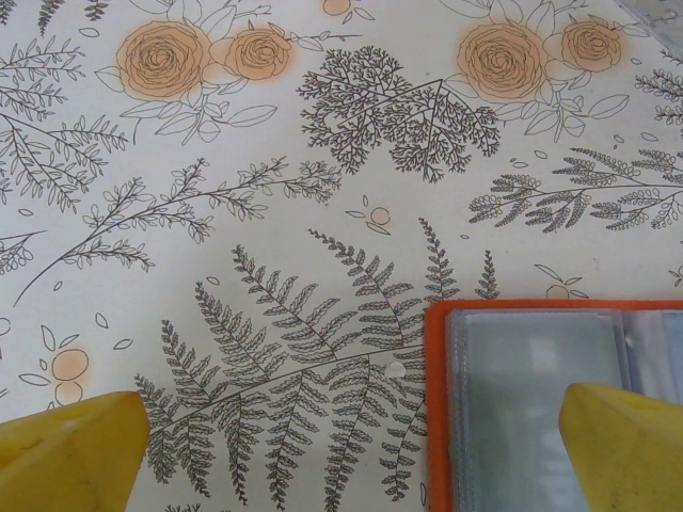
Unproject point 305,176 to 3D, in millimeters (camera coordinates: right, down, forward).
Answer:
(-16, -32, 166)

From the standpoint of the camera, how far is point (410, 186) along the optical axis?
166 millimetres

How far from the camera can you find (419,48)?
0.181 m

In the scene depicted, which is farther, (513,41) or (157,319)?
(513,41)

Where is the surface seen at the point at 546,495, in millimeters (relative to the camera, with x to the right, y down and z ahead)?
(66, 78, 134)

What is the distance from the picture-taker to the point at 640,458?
0.228 ft

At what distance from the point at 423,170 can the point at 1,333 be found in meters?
0.170

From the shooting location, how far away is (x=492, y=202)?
0.165 metres

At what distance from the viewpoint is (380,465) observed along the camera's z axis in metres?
0.142

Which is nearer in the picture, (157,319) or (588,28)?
(157,319)

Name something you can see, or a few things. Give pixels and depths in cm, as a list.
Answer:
- counter (215,160): 16.7 cm
- open card holder (534,394): 14.0 cm

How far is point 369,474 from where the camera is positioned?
0.141 meters

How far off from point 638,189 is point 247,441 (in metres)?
0.180

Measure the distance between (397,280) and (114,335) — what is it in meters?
0.106

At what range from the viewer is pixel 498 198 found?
0.542 ft

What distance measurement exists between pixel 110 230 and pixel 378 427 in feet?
0.409

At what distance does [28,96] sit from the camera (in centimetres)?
17.3

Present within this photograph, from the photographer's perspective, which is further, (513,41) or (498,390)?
(513,41)
